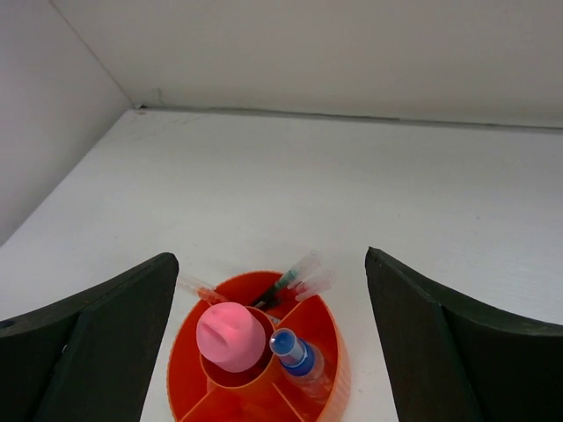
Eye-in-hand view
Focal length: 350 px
Estimate how far from the lens point [62, 165] is.
A. 33 cm
B. 157 cm
C. 15 cm
D. 72 cm
Answer: D
Taking depth into account, what's the distance between point [62, 165] and point [142, 171]?
A. 23 cm
B. 13 cm
Answer: A
Compute the depth of point [54, 407] in camera coordinates.
A. 13 cm
B. 7 cm
C. 4 cm
Answer: B
For the log: distance between point [136, 287] and point [376, 87]?
A. 31 cm
B. 20 cm
C. 49 cm
D. 77 cm
Answer: C
Give me the direct distance from point [391, 363] to point [87, 248].
A. 28 cm
B. 56 cm
C. 110 cm
D. 219 cm
Answer: B
Tell me the distance from the viewpoint to point [87, 248].
A. 33 cm
B. 55 cm
Answer: B
